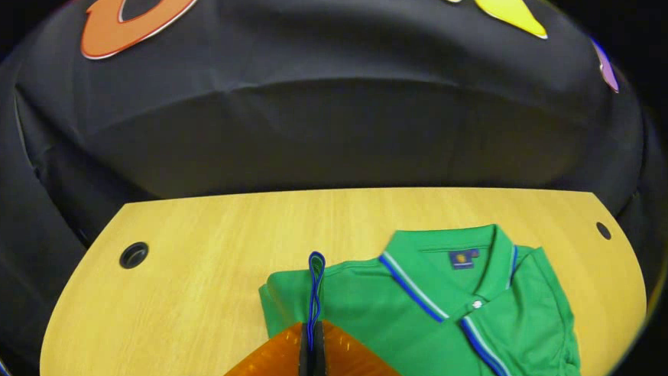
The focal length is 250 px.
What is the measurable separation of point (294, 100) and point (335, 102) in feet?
0.162

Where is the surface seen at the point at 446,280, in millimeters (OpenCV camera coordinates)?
(115, 99, 209)

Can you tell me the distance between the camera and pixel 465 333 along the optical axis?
0.507ft

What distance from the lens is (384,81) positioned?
0.873ft

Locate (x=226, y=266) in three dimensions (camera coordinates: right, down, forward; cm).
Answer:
(-12.0, 9.6, 24.0)

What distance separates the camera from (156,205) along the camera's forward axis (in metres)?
0.339

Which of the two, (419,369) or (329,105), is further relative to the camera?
(329,105)

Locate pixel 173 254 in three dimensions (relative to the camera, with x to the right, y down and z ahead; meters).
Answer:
(-0.204, 0.088, 0.251)

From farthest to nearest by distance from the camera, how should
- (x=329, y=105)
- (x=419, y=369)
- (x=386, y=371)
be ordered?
1. (x=329, y=105)
2. (x=419, y=369)
3. (x=386, y=371)

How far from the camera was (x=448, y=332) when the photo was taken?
160 millimetres

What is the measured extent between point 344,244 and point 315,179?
128 mm

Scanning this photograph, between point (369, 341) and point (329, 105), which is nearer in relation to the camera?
point (369, 341)

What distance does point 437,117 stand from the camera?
0.290m

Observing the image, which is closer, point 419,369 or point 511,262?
point 419,369

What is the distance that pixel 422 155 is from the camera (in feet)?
1.074

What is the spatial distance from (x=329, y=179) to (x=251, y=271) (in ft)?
0.606

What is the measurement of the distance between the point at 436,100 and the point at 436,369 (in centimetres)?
32.6

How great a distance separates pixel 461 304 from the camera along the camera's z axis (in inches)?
7.12

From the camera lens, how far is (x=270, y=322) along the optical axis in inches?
6.95

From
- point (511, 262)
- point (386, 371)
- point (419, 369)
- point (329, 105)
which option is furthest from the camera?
point (329, 105)

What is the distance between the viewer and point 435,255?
0.783 ft

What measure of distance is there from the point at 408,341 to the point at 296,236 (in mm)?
182

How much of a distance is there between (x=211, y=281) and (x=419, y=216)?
26.9 centimetres
